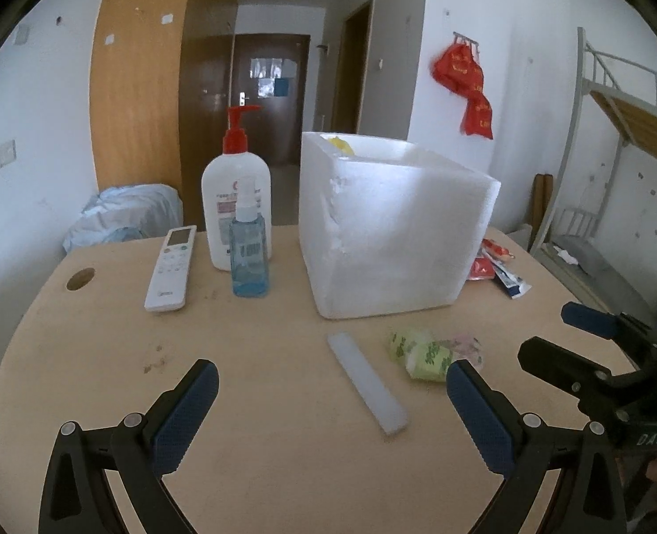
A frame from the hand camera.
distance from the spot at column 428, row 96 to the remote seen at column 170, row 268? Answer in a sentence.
I get 157.3 cm.
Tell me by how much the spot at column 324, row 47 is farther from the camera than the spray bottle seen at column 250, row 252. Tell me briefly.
About 245.5 cm further away.
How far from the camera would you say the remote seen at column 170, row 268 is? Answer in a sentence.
The camera is 29.8 cm from the remote seen at column 170, row 268.
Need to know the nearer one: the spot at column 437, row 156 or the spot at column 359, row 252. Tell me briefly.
The spot at column 359, row 252.
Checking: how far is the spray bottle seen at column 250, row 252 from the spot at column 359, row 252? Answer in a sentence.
I'd say 11.3 cm.
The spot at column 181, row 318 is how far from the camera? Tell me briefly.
25.7 cm.
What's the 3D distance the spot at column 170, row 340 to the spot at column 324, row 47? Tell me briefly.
About 388.2 cm apart.
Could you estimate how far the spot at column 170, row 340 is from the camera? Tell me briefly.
Depth: 23.1 cm.
